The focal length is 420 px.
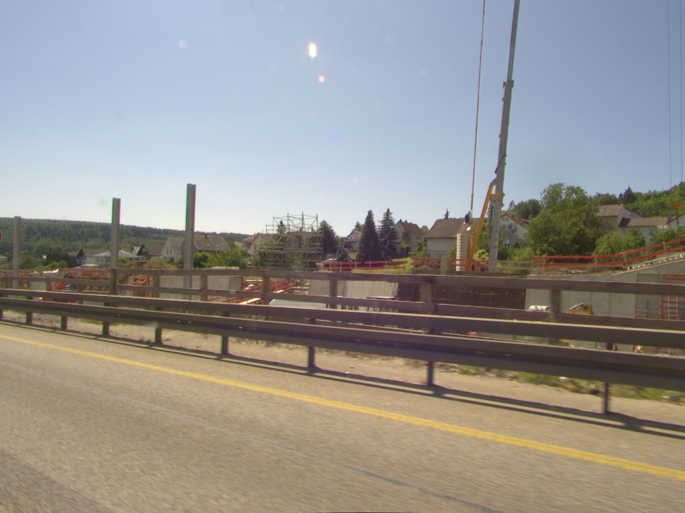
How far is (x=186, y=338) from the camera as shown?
9.02 m

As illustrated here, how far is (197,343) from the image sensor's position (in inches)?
335

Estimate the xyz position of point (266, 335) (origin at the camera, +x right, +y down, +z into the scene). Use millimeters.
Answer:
(-1185, 1191, 6629)

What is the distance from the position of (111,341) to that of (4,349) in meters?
1.71

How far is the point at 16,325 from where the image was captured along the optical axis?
37.3ft

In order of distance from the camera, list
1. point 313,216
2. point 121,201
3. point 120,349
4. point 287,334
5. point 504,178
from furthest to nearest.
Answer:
point 313,216 → point 504,178 → point 121,201 → point 120,349 → point 287,334

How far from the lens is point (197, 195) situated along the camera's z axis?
1557cm

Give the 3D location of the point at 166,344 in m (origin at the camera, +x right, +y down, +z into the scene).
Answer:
(-3.48, 1.70, 8.51)

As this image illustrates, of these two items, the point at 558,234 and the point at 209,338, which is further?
the point at 558,234

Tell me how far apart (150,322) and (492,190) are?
3826cm

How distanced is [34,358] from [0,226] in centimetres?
1029

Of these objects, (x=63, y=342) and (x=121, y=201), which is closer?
(x=63, y=342)

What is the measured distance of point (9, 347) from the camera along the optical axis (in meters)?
8.34

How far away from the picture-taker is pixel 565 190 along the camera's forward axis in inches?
3036

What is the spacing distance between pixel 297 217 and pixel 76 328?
42012 mm

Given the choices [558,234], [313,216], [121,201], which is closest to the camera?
[121,201]

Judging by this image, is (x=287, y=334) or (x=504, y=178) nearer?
(x=287, y=334)

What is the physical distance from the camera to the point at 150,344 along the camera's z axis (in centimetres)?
856

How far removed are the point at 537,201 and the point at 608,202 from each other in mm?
11839

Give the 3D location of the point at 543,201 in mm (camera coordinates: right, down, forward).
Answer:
(38168, -9947, 78251)

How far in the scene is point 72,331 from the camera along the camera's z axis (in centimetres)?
1026

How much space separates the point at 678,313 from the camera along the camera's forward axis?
23077 mm

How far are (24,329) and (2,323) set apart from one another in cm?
187
